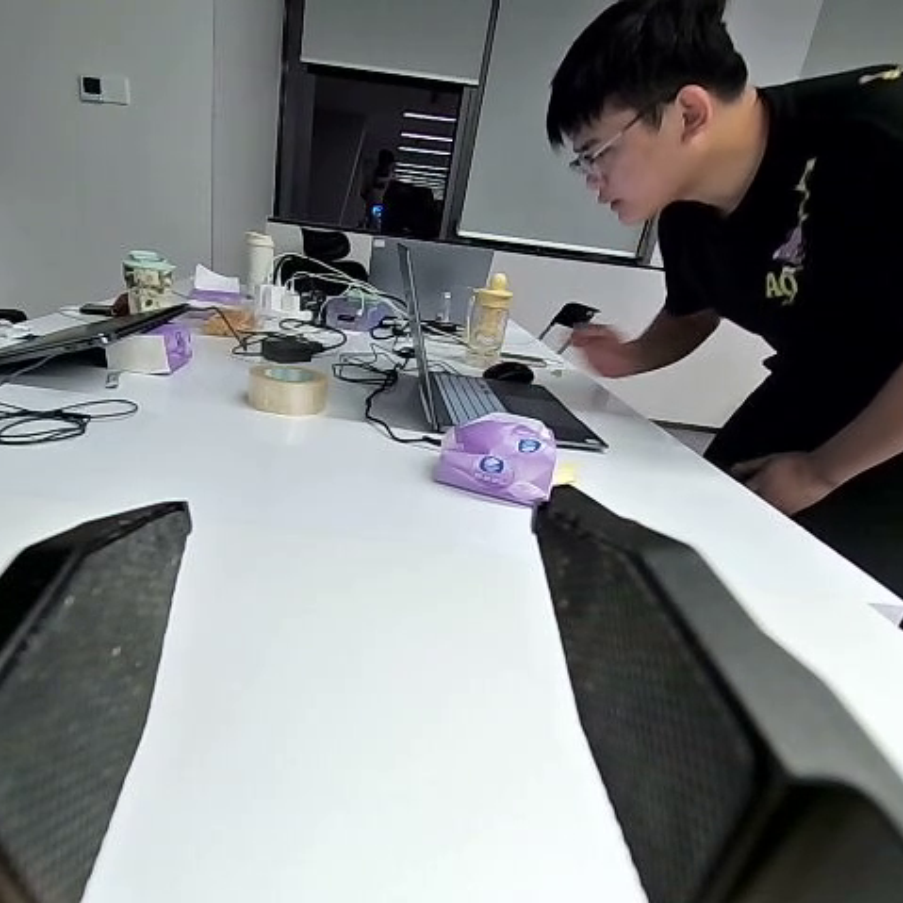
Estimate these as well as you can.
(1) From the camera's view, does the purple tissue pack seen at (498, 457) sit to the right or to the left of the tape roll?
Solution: right
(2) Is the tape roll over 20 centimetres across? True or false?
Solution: False.
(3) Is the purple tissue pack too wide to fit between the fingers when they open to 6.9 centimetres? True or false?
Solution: True.
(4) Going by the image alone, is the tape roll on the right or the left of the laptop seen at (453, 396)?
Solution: left
